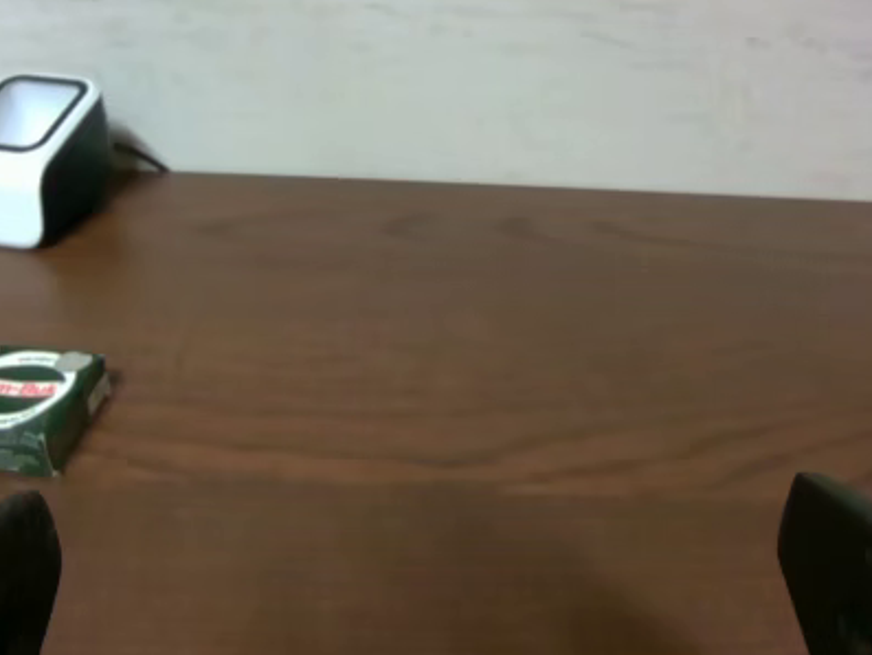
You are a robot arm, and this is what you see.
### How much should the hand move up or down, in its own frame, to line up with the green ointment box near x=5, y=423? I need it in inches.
4.4 in down

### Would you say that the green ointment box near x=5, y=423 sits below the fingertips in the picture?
no

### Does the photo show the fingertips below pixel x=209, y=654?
no

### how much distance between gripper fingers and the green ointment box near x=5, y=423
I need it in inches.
~11.0 in

